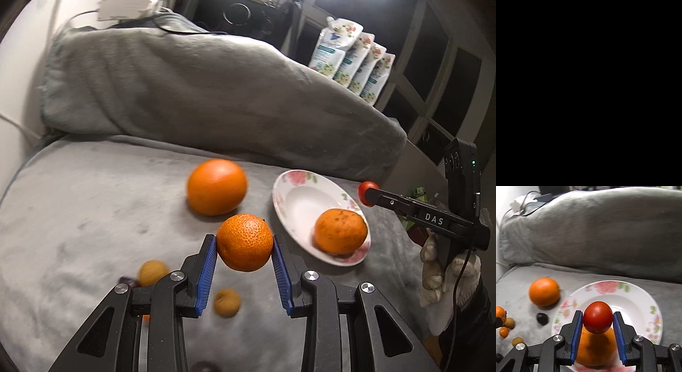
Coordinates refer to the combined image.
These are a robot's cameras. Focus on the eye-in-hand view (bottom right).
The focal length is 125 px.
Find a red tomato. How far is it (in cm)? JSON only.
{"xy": [598, 317], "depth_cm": 11.1}
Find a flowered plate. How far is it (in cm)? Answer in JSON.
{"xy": [636, 297], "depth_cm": 21.7}
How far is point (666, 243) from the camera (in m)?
0.203
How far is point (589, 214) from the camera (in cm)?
21.4
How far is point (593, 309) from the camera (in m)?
0.116
